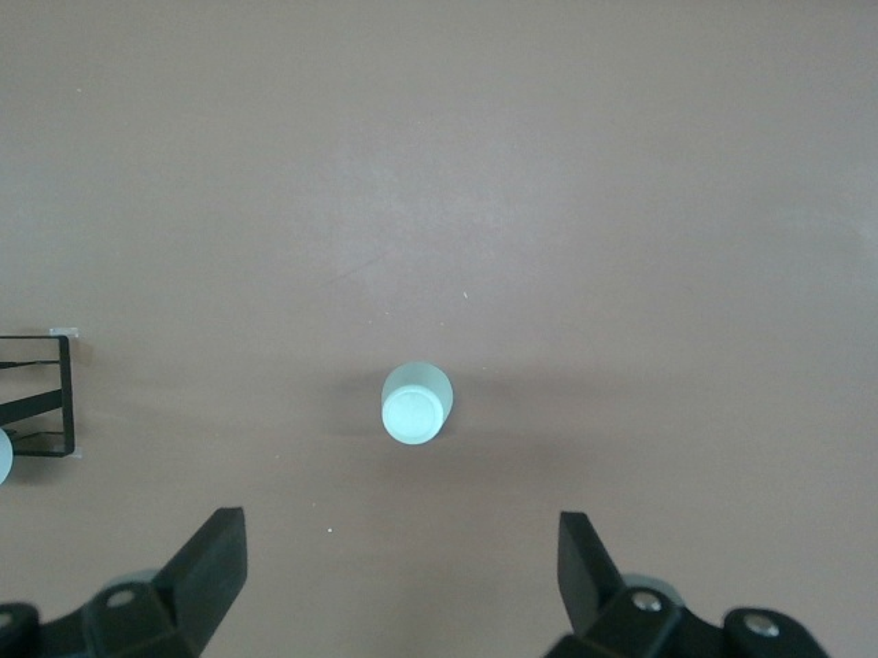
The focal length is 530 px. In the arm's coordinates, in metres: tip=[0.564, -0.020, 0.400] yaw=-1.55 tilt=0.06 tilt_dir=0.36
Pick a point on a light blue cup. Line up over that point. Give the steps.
Light blue cup: at (416, 396)
Spot straight below the gripper: (435, 363)
Error right in the image ≈ -0.016 m
Error up in the image ≈ -0.021 m
Image right, in the arm's axes = (cos(yaw), sin(yaw)) = (cos(-1.55), sin(-1.55)) = (0.021, -1.000)
Image up, in the arm's axes = (-sin(yaw), cos(yaw)) = (1.000, 0.021)
Move = error right × image right + error up × image up = -0.016 × (0.021, -1.000) + (-0.021) × (1.000, 0.021) = (-0.021, 0.016) m
Target = tip + move = (0.564, -0.020) + (-0.021, 0.016) = (0.543, -0.004) m
Distance to move = √((-0.021)² + 0.016²) = 0.026 m
Lined up already (within 0.02 m)? 0.026 ≥ 0.02, so no
